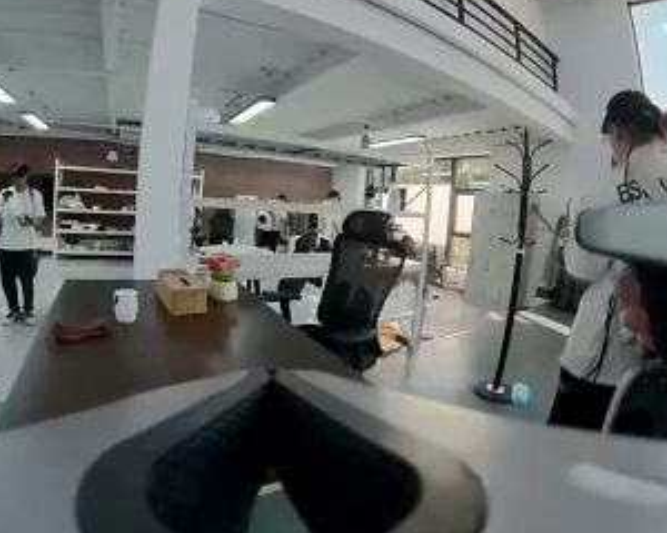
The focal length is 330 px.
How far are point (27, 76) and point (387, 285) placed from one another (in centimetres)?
431.0

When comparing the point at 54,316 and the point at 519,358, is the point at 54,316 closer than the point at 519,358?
Yes

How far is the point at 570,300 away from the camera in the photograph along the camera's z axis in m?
4.296

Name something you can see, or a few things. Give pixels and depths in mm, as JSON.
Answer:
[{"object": "table", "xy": [147, 343], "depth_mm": 798}]

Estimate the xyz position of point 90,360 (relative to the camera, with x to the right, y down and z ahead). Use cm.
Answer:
(-55.3, 24.0, 65.0)

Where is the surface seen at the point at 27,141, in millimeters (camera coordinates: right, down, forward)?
(-4451, -1757, 3430)

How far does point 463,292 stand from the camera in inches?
215.72

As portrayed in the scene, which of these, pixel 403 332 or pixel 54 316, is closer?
pixel 54 316

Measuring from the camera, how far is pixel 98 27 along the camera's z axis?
5.940 feet

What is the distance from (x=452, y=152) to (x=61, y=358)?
6.098m

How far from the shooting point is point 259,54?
2.576 m

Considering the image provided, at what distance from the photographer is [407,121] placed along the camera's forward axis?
4208 millimetres

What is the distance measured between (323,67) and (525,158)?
182.4cm

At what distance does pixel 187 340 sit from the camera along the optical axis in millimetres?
855

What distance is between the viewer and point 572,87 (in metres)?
4.207

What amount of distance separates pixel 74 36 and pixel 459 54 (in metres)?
3.288

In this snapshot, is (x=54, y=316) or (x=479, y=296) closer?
(x=54, y=316)

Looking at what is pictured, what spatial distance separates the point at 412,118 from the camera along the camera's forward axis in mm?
4157
